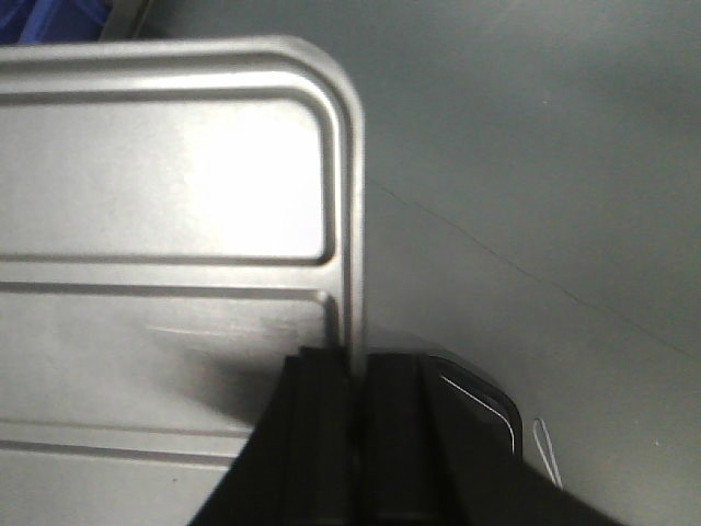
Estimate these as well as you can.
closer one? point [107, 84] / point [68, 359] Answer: The nearer to the camera, of point [107, 84] and point [68, 359], is point [107, 84].
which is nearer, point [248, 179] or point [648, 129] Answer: When point [248, 179] and point [648, 129] are compared by distance to the camera, the closer is point [248, 179].
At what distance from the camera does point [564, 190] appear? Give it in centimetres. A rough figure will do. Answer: Point [564, 190] lies at roughly 91 cm from the camera.
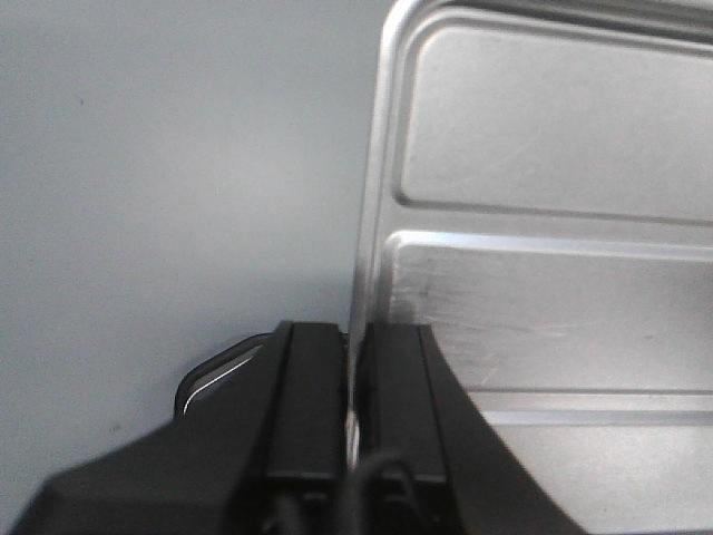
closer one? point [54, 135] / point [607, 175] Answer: The nearer to the camera, of point [54, 135] and point [607, 175], is point [607, 175].
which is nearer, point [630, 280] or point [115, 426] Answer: When point [630, 280] and point [115, 426] are compared by distance to the camera, the closer is point [630, 280].
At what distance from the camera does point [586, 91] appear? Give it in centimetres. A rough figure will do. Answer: Point [586, 91] lies at roughly 12 cm from the camera.
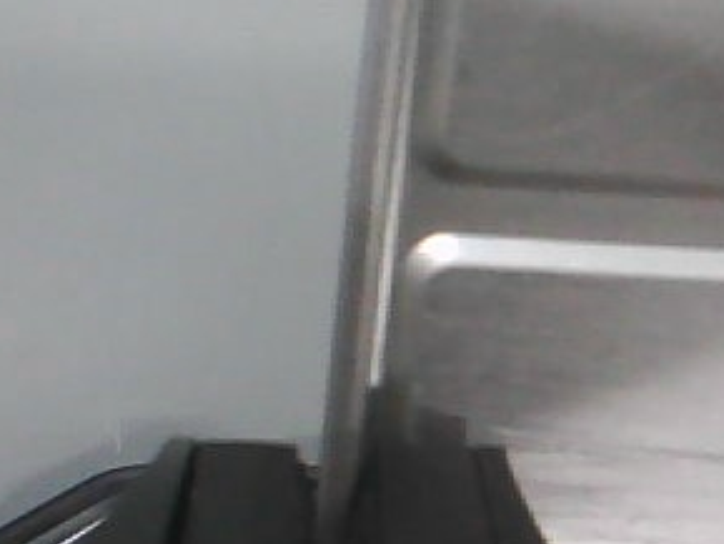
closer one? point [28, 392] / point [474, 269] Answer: The nearer to the camera, of point [28, 392] and point [474, 269], is point [474, 269].
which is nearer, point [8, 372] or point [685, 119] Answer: When point [8, 372] and point [685, 119] are compared by distance to the camera, the closer is point [685, 119].
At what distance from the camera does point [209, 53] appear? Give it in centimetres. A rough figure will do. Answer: Point [209, 53] lies at roughly 92 cm from the camera.
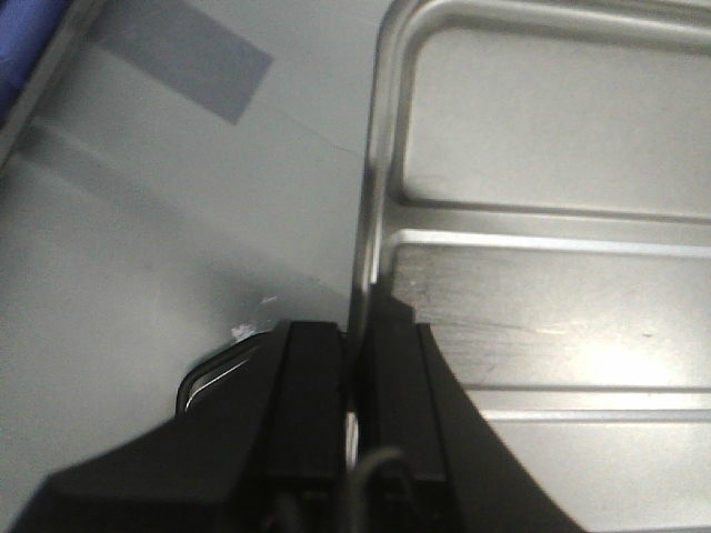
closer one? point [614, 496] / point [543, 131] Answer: The nearer to the camera, of point [614, 496] and point [543, 131], is point [543, 131].
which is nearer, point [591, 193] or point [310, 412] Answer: When point [591, 193] and point [310, 412] are compared by distance to the camera, the closer is point [310, 412].
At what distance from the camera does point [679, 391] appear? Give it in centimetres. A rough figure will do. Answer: Point [679, 391] lies at roughly 15 cm from the camera.
